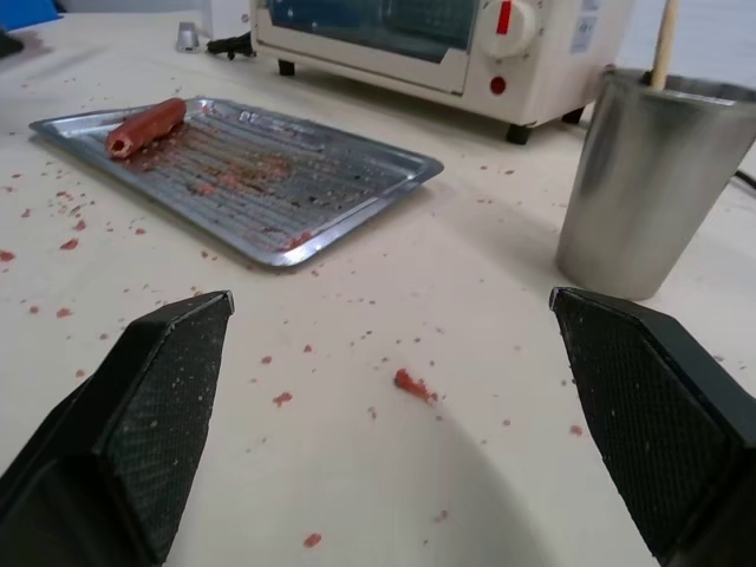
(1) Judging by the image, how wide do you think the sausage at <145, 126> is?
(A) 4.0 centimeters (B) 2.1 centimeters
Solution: (B) 2.1 centimeters
